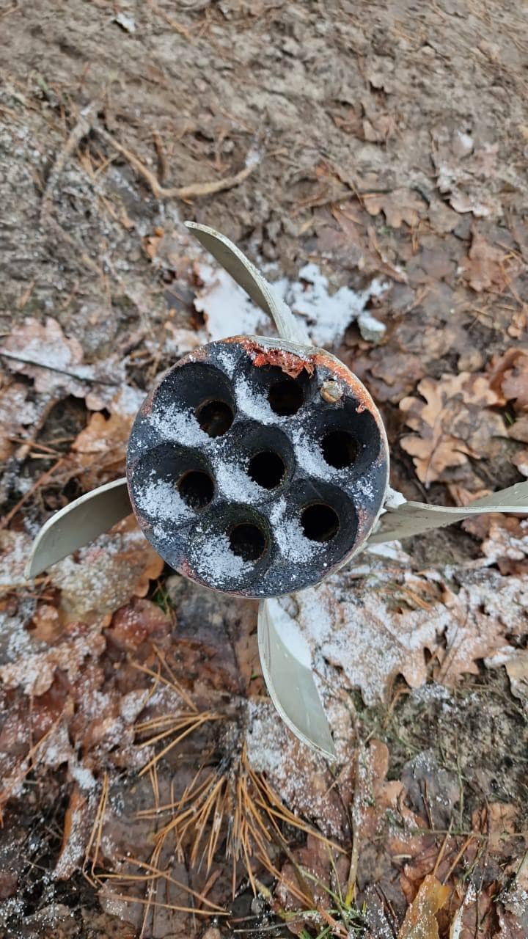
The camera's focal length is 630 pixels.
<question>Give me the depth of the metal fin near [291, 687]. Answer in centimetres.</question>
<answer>33.6</answer>
